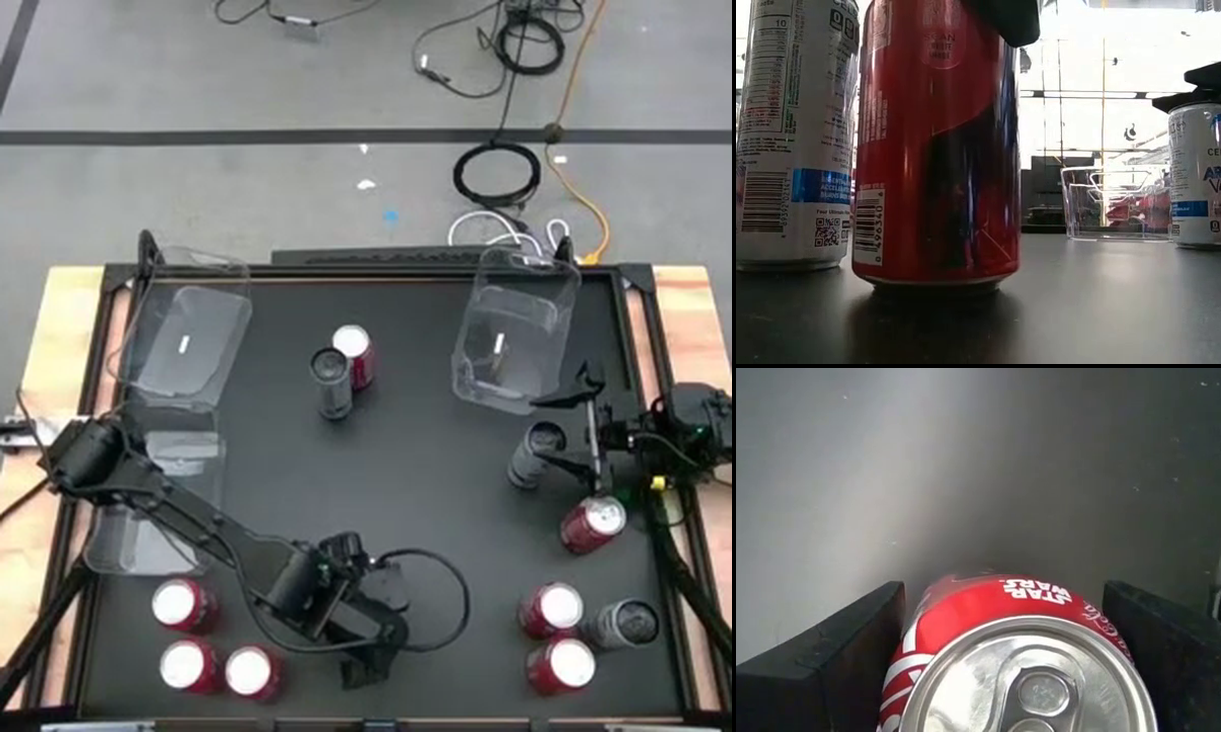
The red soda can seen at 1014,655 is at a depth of 3 in.
